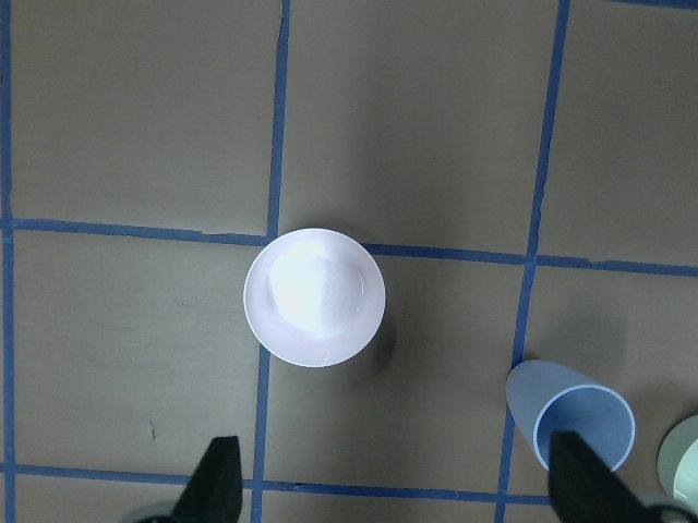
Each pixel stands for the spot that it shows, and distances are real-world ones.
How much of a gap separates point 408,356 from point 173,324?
0.223 m

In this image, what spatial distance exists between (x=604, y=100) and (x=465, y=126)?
128 millimetres

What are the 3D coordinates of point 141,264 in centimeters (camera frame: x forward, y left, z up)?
(46.6, 19.4, -0.1)

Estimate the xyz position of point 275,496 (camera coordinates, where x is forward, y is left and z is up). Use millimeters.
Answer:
(496, 75, -229)

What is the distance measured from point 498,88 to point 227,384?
37.0cm

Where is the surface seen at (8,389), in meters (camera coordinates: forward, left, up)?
(0.478, 0.326, -0.120)

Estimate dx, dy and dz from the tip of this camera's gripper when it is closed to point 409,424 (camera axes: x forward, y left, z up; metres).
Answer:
(0.329, -0.043, -0.098)

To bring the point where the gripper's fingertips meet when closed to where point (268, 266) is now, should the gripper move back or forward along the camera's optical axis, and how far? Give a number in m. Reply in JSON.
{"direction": "forward", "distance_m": 0.295}

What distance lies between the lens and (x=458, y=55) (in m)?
0.449

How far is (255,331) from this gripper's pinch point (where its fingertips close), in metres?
0.285

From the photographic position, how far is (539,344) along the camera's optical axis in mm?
483

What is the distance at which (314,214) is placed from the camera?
0.464 metres

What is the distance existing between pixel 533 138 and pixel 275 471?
39.8 cm

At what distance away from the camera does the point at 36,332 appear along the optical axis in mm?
472

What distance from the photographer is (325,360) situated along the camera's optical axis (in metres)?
0.440

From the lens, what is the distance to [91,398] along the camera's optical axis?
48.1 centimetres

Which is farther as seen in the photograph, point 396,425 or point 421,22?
point 396,425

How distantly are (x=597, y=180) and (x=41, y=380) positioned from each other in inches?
21.73

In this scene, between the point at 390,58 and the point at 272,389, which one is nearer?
the point at 390,58

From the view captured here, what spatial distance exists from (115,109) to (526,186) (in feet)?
1.236

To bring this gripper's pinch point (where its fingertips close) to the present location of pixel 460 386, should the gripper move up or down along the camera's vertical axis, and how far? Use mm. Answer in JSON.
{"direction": "down", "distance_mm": 61}

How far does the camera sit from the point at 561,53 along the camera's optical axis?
45.0cm

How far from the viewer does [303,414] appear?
48.7cm

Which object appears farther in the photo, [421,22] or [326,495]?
[326,495]

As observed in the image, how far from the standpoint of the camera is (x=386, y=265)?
47.1 cm
